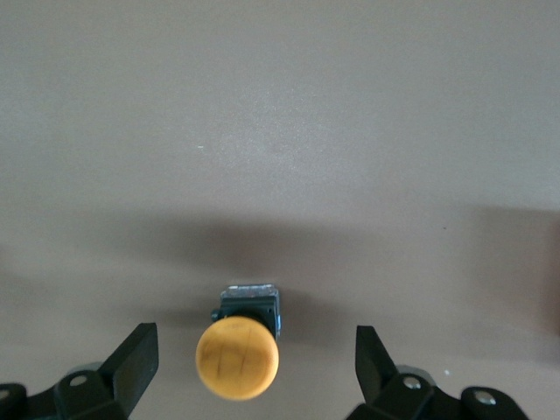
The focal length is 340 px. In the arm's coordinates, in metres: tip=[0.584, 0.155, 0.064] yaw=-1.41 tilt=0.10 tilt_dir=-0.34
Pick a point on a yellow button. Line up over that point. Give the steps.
Yellow button: at (238, 359)
Where the gripper would land: (259, 334)
Error right in the picture ≈ -0.010 m
Error up in the picture ≈ -0.008 m
Picture right, in the arm's axes = (cos(yaw), sin(yaw)) = (cos(-1.41), sin(-1.41)) = (0.160, -0.987)
Picture up, in the arm's axes = (-sin(yaw), cos(yaw)) = (0.987, 0.160)
Move = error right · picture right + error up · picture up = -0.010 · (0.160, -0.987) + (-0.008) · (0.987, 0.160) = (-0.009, 0.009) m
Target = tip + move = (0.584, 0.155) + (-0.009, 0.009) = (0.575, 0.164) m
Length of the move = √((-0.009)² + 0.009²) = 0.013 m
Lined up already (within 0.02 m)? 0.013 < 0.02, so yes
